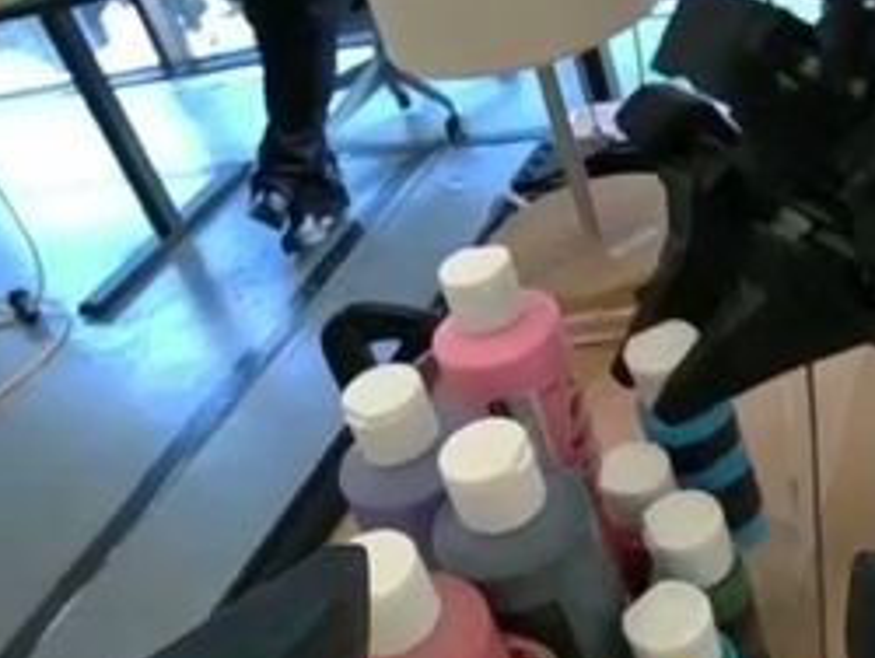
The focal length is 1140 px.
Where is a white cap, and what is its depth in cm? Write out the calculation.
Pixel: (495, 481)
Opposite edges: (475, 426), (509, 529)
Size in the image = √((509 - 475)² + (529 - 426)²) = 108 px
Physical size ≈ 3.1 cm
Distance = focal length · physical size / size in the image = 1140 · 3.1 / 108 = 32.7 cm
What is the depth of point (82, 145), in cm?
384.2
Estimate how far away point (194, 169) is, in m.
3.37
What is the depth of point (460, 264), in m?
0.42
